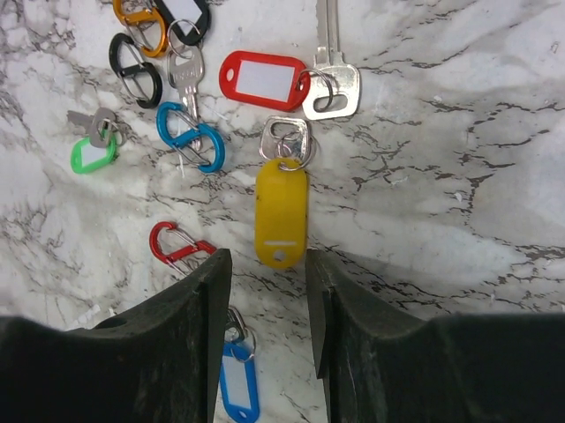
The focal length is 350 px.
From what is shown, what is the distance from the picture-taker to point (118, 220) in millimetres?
224

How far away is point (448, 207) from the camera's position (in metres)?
0.124

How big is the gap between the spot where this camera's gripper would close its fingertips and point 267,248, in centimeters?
0.7

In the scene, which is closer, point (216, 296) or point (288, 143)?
point (216, 296)

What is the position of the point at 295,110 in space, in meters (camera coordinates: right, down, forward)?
(0.005, -0.044, 0.149)

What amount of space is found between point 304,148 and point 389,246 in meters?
0.053

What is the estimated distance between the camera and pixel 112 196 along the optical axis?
0.224 meters

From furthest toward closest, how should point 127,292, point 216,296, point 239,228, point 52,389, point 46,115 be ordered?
point 46,115 → point 127,292 → point 239,228 → point 216,296 → point 52,389

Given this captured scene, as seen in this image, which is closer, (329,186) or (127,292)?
(329,186)

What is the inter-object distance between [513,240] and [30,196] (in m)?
0.329

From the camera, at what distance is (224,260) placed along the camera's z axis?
0.128m

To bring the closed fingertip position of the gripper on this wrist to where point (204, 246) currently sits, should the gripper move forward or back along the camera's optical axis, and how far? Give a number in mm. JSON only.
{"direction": "forward", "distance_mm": 33}

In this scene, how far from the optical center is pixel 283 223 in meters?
0.152

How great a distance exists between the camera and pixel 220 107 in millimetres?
169

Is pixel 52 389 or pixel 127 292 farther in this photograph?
pixel 127 292

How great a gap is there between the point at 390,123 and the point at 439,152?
0.020 m

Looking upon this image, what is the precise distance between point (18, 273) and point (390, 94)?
349mm

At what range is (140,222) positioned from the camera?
213 millimetres

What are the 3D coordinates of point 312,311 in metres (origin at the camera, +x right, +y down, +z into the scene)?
(0.010, 0.035, 0.125)

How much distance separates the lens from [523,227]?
0.113 metres

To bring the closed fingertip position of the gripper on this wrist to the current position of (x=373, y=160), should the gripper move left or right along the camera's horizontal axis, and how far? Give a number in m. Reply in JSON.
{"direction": "right", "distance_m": 0.042}

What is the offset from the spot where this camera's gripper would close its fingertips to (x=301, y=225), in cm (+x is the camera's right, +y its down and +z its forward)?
(1.4, -1.3, 0.2)

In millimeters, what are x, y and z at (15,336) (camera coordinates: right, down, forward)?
(-26, 12, 33)

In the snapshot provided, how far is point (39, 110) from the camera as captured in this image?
254mm

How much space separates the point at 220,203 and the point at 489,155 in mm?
120

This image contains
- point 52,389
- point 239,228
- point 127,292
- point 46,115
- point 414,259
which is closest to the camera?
point 52,389
